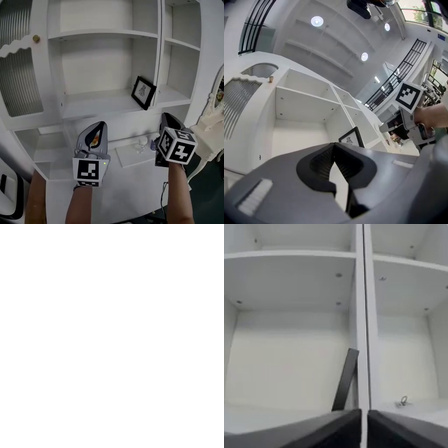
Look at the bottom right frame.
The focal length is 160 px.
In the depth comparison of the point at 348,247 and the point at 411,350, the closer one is the point at 411,350.
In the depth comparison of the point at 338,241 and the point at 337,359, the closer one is the point at 337,359.
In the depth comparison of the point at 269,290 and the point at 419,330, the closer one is the point at 269,290.
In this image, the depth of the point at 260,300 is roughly 47.0 centimetres.
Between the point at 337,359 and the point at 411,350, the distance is 23.7 centimetres.
